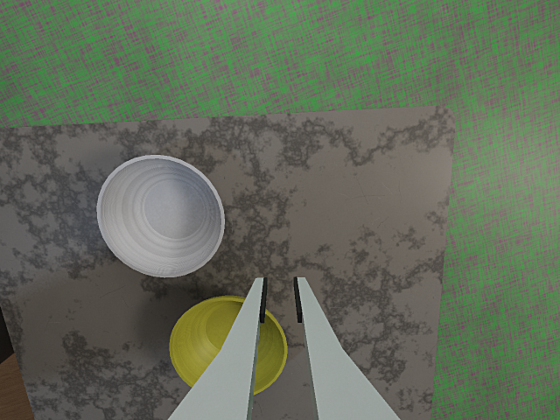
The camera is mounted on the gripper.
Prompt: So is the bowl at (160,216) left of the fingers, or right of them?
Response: left

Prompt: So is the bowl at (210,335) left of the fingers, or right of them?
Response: left

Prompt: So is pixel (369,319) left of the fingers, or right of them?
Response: right

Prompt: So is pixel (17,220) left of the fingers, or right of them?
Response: left

